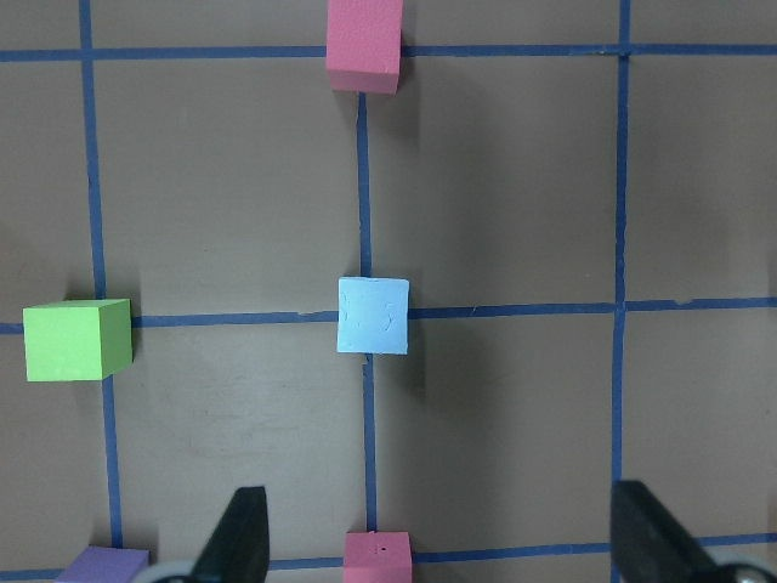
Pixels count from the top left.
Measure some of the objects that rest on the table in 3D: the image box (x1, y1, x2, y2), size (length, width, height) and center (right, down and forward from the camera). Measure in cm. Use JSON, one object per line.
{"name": "green cube", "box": [23, 299, 132, 381], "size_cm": [6.5, 6.3, 6.1], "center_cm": [-26.1, 3.8, 48.4]}

